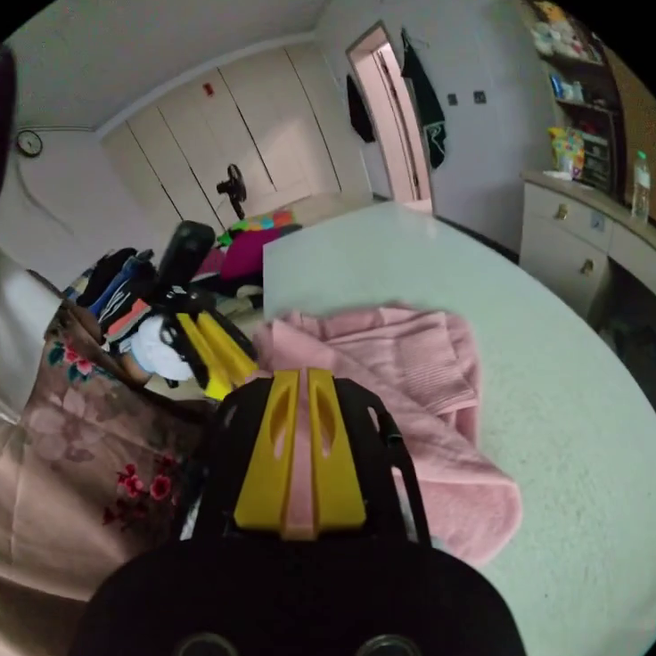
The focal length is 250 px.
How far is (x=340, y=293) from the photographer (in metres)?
0.484

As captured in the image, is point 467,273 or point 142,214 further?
point 142,214

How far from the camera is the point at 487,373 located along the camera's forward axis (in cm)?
27.1

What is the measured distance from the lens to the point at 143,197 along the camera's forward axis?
264.2 cm

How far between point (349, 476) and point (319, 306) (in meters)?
0.415

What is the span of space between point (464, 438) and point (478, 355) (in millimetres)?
122

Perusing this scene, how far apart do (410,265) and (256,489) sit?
0.502m

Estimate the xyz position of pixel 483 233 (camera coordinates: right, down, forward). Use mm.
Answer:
(1302, -837, 1854)

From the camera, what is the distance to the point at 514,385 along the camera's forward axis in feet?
0.810

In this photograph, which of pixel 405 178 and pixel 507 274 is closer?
pixel 507 274

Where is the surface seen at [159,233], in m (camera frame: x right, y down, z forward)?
(-2.328, -1.443, 3.011)

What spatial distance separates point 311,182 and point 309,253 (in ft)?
10.296

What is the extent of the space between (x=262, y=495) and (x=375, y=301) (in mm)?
401

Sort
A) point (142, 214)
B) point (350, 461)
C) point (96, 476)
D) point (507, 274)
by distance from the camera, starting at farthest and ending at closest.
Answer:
point (142, 214) > point (507, 274) > point (96, 476) > point (350, 461)

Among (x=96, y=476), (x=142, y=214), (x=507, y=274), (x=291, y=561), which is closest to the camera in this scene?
(x=291, y=561)

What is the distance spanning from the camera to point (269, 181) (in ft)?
10.125

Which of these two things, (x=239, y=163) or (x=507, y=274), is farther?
(x=239, y=163)

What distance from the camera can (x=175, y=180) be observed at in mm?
2696

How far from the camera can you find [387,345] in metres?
0.331

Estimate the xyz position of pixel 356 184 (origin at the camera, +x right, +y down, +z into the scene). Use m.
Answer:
(0.428, -2.066, 3.374)

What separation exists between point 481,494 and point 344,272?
0.469 m

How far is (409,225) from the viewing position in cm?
63.4

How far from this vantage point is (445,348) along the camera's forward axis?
11.60 inches
